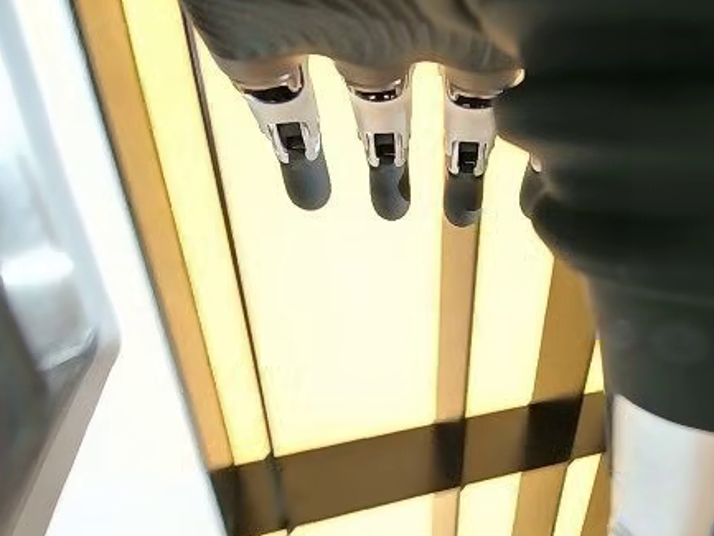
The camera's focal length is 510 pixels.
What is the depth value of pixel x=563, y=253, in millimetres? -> It's roughly 69 mm from the lens.
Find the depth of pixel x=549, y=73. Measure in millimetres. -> The camera is 60 mm from pixel x=549, y=73.
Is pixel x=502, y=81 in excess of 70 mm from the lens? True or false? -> true
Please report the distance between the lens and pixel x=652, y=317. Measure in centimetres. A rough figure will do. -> 6 cm.
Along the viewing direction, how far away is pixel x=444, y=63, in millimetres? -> About 99 mm.
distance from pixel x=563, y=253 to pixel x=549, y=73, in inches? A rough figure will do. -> approx 1 in
